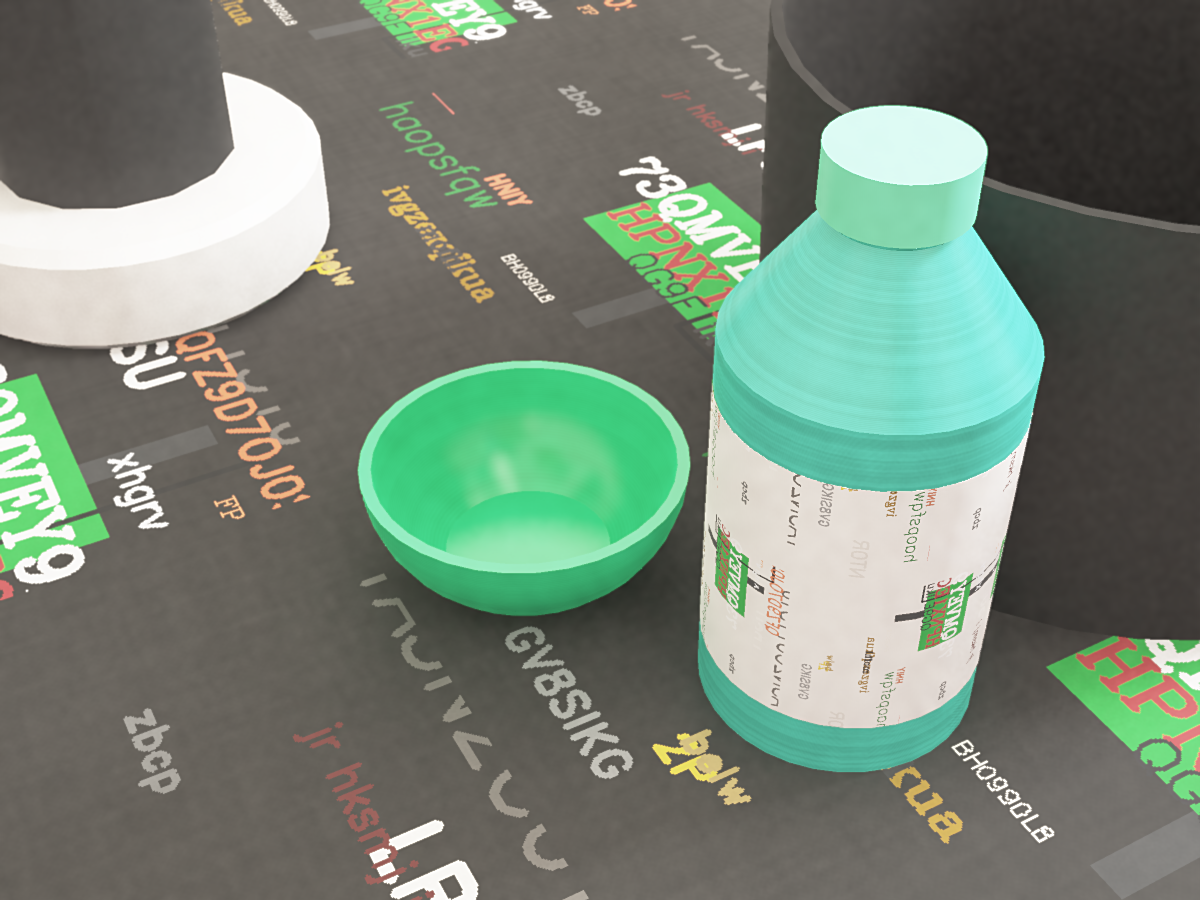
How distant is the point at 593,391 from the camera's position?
413 millimetres

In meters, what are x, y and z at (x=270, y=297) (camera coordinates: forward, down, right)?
(0.491, -0.048, -0.103)

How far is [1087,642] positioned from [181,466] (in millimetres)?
243

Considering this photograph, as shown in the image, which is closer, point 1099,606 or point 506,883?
point 506,883

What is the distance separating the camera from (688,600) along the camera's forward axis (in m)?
0.39

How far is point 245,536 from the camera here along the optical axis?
0.41 metres

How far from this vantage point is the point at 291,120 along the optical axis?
0.52 m

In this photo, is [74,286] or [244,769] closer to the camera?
[244,769]

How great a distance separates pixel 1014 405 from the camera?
29.7cm

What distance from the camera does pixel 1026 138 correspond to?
0.51 m

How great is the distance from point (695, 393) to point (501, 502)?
0.08m

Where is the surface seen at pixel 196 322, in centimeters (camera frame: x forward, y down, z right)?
(47.6, -3.9, -12.2)

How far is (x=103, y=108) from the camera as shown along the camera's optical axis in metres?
0.45

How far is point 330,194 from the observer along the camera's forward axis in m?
0.55

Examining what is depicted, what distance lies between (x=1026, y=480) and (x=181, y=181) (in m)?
0.27

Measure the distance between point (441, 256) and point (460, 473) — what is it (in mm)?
124
